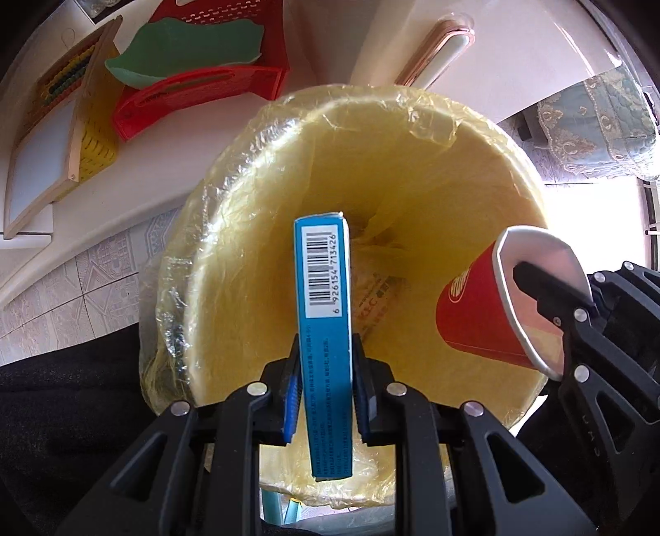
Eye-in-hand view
What is the depth value of pixel (x=318, y=297)? [inches]
Answer: 3.4 inches
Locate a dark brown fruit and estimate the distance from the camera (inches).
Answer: not visible
Do you think pixel (x=482, y=231) or pixel (x=116, y=264) is closer to the camera?
Answer: pixel (x=482, y=231)
